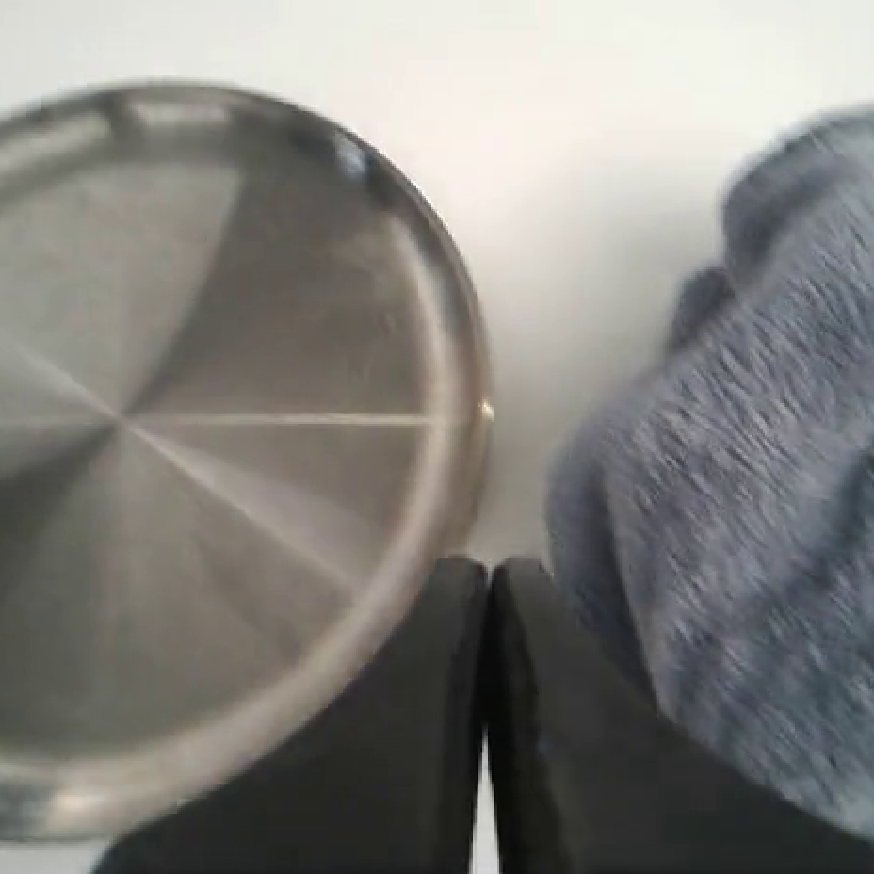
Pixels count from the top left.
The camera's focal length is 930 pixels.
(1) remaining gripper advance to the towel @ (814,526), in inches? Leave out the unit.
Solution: 2.6
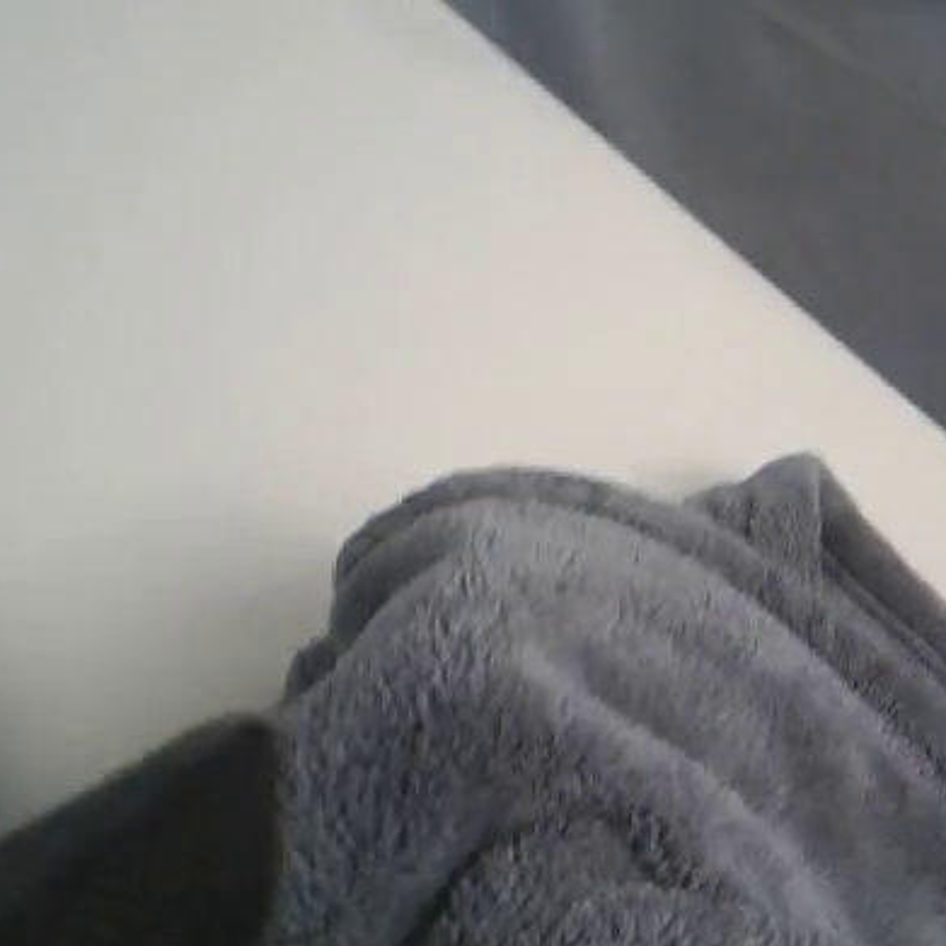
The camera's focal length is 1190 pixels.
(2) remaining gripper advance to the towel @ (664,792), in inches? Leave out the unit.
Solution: 2.7
